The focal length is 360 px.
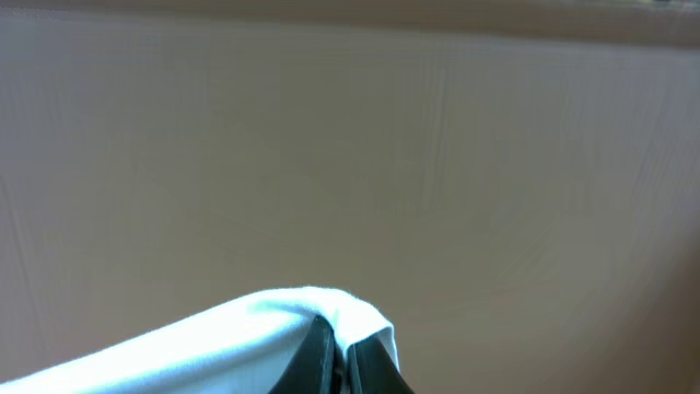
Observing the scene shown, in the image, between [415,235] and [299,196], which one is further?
[415,235]

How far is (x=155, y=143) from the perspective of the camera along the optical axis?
0.280m

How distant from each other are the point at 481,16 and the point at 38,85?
342 millimetres

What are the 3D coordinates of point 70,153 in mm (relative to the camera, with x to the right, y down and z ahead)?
(-215, -33, 274)

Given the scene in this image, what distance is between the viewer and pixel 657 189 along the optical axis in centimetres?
34.3

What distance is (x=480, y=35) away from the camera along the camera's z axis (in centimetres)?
28.8

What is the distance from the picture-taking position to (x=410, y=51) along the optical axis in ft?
0.942

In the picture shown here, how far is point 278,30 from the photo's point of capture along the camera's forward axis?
27.1 cm

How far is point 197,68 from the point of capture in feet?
0.890

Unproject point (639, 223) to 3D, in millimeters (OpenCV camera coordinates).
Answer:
(292, 28, 351)

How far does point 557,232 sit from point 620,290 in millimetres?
107

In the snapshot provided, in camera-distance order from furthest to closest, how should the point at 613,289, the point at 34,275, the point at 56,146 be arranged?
the point at 613,289 → the point at 34,275 → the point at 56,146

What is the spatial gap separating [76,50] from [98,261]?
0.167 m

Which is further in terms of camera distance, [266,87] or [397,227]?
[397,227]

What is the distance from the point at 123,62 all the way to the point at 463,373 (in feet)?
1.397

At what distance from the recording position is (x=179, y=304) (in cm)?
31.6

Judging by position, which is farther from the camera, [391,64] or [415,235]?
[415,235]

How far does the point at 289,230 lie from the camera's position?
312 millimetres

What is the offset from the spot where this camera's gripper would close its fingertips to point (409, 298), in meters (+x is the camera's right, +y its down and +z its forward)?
(0.061, 0.064, 0.249)

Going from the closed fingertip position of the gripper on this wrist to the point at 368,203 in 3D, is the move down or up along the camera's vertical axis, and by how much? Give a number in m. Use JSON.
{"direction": "up", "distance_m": 0.029}

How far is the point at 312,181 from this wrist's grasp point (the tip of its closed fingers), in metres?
0.216

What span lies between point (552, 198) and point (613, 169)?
6.3 centimetres

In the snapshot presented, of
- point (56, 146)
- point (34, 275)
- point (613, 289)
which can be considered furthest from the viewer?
point (613, 289)

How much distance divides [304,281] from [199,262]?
0.307 ft

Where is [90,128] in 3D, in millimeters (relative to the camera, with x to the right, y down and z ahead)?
(-198, -52, 271)

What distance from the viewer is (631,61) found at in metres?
0.306

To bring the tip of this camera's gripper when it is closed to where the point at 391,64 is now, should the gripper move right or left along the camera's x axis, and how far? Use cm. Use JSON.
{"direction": "right", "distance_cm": 3.6}
